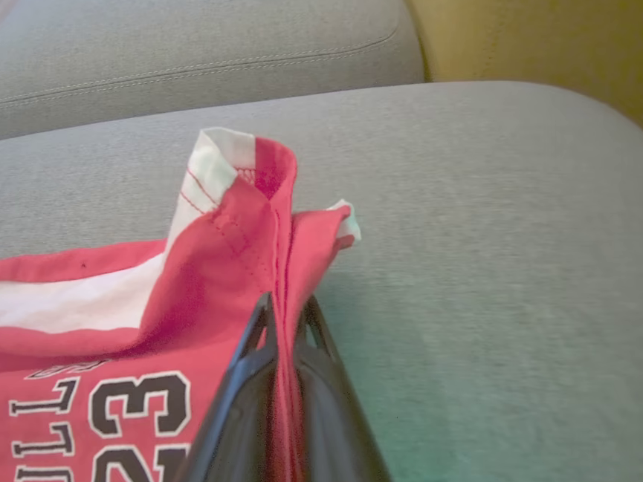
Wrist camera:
> So how much further back is the grey cushion @ (512, 199) than the surface at (108, 252), then? No need to be exact.
31 millimetres
> distance camera the red shorts @ (28, 333)
No need to be exact.
148 millimetres
> How far does the camera sit from the surface at (520, 72)? No need to be exact.
365 millimetres
> I want to know how far the surface at (15, 91) is from the camera. No need to be exact.
382 millimetres
> What is the depth separation between the surface at (148, 345) and the surface at (365, 9), the farther of the two? No need to be exact.
270 millimetres
> What is the distance between the camera and the surface at (244, 72)? No need to be exact.
381 millimetres
> Estimate the camera's range to the surface at (393, 18). No need to be exact.
418 millimetres
